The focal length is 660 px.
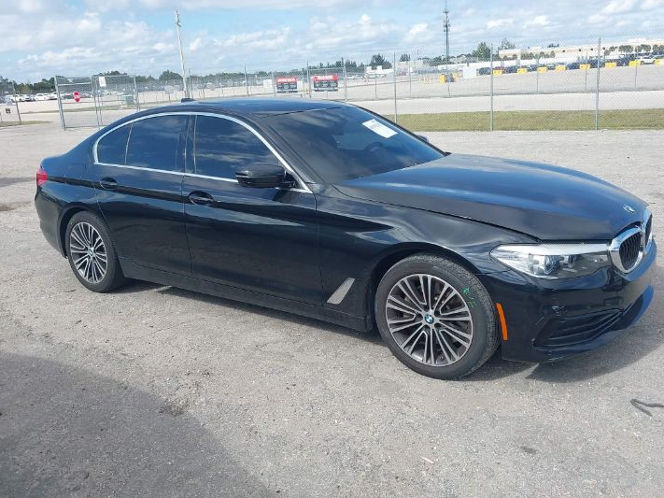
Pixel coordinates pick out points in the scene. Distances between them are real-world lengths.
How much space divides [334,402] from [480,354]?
0.86 meters

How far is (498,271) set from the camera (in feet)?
11.6

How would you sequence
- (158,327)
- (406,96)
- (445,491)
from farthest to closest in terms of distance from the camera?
(406,96) > (158,327) > (445,491)

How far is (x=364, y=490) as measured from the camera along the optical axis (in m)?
2.93

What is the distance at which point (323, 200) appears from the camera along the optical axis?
13.7 ft

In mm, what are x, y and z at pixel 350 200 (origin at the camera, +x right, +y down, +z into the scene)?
(116, -301, 4088)

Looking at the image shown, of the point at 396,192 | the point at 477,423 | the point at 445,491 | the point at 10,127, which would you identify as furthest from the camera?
the point at 10,127

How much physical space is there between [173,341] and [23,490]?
1.69m

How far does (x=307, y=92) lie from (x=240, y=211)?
2622 centimetres

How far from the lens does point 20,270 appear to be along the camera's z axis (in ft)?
21.8

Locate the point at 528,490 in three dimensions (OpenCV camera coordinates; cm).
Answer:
(85, 104, 287)

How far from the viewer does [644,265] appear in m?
3.94

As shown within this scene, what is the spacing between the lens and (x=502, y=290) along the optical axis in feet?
11.6

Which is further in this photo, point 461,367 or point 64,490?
point 461,367

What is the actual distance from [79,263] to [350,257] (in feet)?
9.55

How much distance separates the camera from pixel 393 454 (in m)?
3.18

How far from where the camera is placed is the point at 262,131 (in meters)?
4.59

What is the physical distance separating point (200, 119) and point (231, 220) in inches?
36.1

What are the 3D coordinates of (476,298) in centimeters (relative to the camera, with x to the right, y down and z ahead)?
(79, 27, 361)

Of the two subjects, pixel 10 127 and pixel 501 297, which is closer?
pixel 501 297

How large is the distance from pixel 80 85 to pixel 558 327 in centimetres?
2871

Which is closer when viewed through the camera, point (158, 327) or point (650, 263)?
point (650, 263)

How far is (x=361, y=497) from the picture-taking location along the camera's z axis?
9.48 feet
